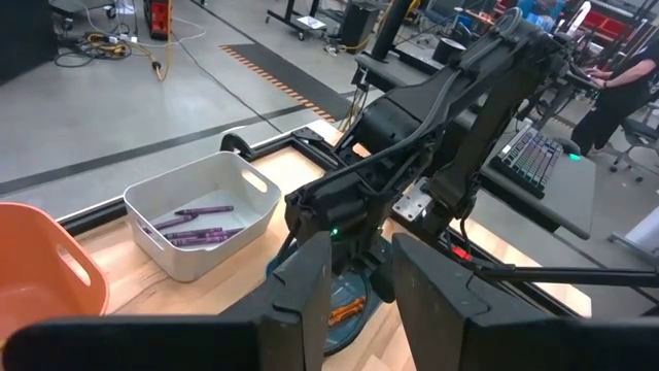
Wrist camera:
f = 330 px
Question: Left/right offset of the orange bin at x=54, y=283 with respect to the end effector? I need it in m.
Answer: Left by 0.328 metres.

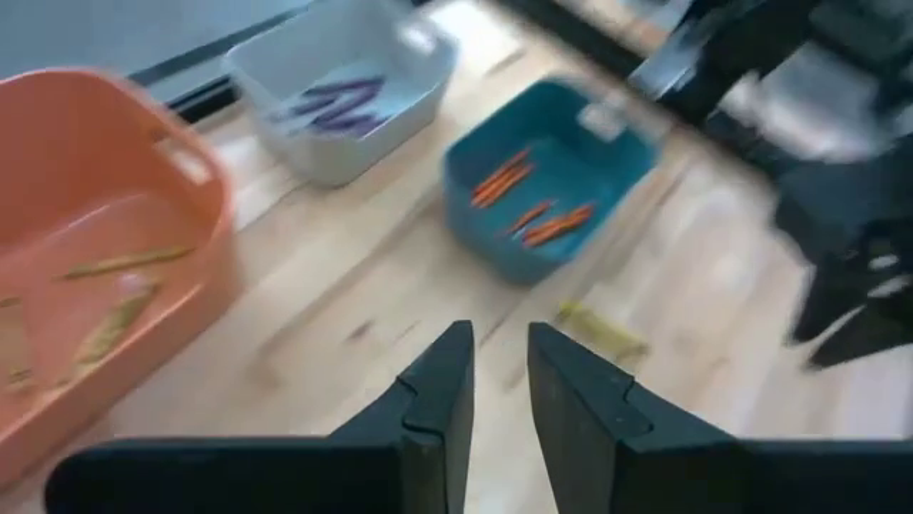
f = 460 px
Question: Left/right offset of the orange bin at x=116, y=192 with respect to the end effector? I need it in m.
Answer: Left by 0.306 metres.

